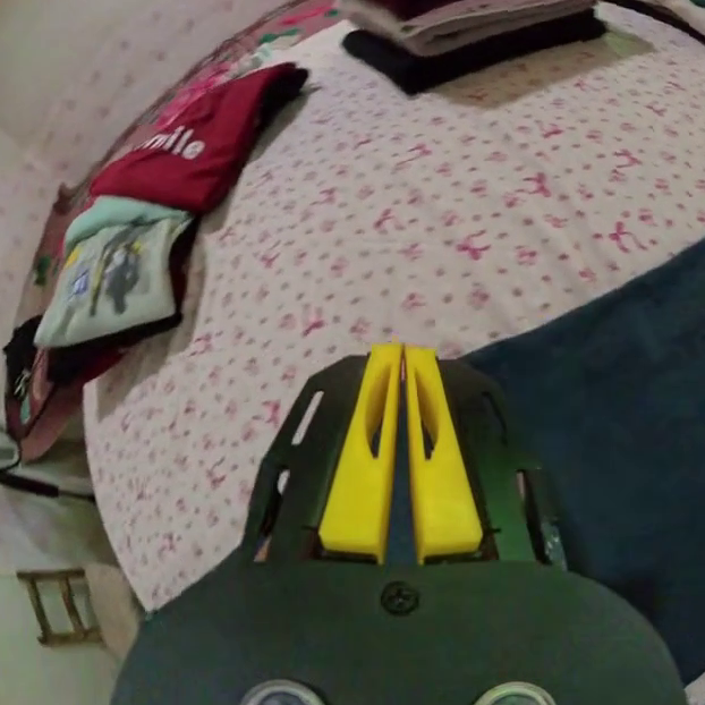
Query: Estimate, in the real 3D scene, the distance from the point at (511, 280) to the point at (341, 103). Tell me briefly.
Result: That's roughly 43.3 cm.
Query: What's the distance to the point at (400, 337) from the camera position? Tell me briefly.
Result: Estimated at 28.0 cm.
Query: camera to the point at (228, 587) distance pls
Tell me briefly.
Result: Maybe 5.0 cm.
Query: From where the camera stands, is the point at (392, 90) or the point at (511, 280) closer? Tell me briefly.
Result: The point at (511, 280) is the nearer one.
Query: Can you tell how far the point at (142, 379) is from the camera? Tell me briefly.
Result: 45.3 cm.
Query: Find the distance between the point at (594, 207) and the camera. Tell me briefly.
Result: The point at (594, 207) sits about 22.8 cm away.
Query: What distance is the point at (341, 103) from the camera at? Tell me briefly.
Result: It's 44.0 cm away.
